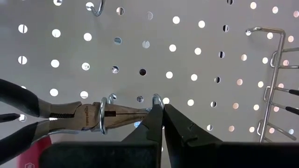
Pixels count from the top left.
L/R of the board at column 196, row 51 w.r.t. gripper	Right.
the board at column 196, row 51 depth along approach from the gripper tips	0.101 m.
